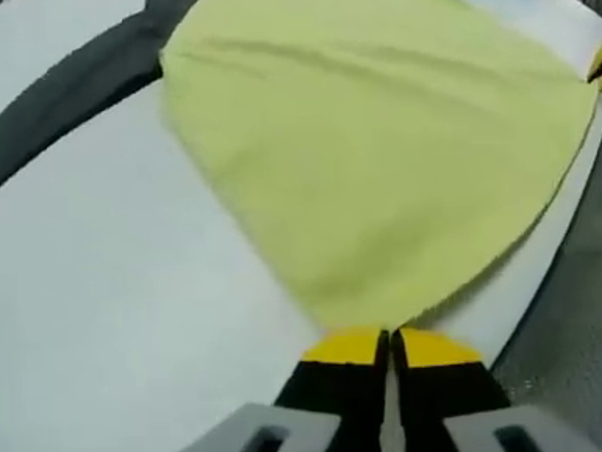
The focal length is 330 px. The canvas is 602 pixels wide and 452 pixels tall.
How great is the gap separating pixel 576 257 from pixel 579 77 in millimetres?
251

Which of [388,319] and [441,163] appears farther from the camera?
[441,163]

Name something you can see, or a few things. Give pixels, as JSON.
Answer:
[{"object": "white table", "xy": [77, 322]}]

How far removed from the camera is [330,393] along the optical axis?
0.248ft

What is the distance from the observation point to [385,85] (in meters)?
0.205

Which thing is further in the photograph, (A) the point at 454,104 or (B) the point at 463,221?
(A) the point at 454,104

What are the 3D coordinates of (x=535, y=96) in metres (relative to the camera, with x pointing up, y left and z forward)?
(0.109, -0.193, 0.210)

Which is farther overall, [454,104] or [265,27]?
[265,27]

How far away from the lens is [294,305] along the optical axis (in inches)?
5.43

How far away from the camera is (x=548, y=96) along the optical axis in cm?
21.2

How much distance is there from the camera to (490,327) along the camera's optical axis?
0.423ft

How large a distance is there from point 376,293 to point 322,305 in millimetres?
24

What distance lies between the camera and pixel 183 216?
0.158m

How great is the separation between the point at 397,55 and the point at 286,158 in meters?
0.136

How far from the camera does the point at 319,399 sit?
73mm

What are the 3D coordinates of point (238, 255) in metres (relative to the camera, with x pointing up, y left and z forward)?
(-0.014, 0.029, 0.149)

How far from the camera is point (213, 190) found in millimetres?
166
